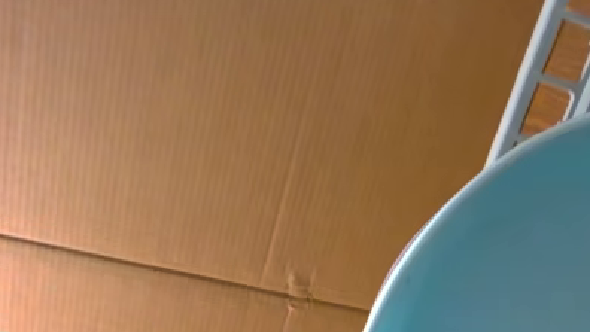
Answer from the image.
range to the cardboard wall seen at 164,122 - 0.50 m
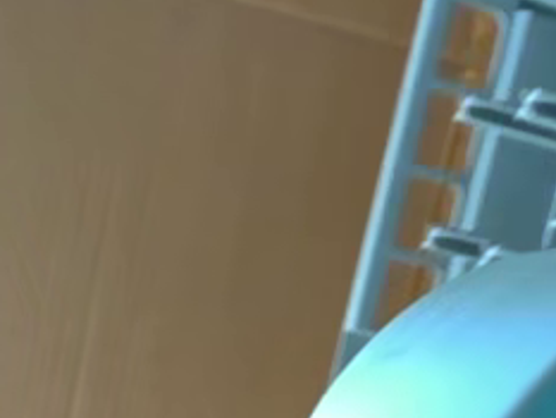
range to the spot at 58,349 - 0.53 m
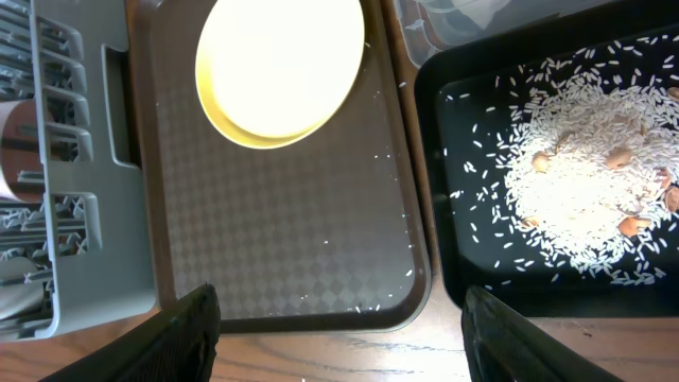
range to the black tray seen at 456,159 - 0.27 m
